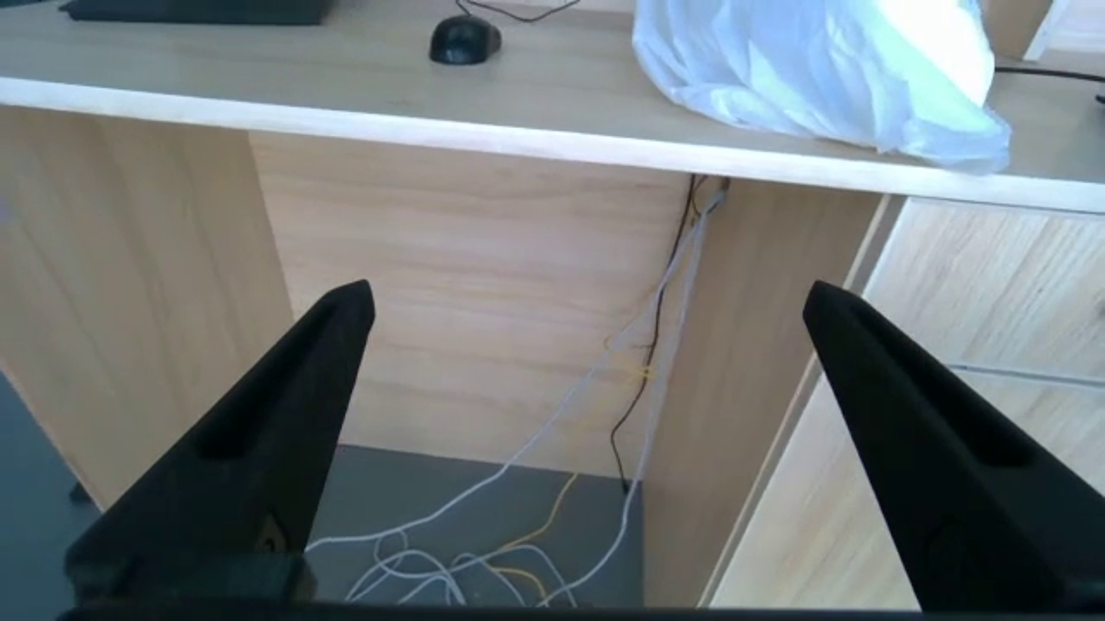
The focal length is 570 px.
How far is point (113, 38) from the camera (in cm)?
49.1
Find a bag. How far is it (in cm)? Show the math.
Pixel: (829, 71)
Edge pixels: (656, 87), (990, 87)
Apparent size = 990 − 656 = 334 px
True size ≈ 19.9 cm
Distance from the camera = focal length × true size / apparent size = 570 × 19.9 / 334 = 34.0 cm
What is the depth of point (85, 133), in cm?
61.7
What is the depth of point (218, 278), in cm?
85.3
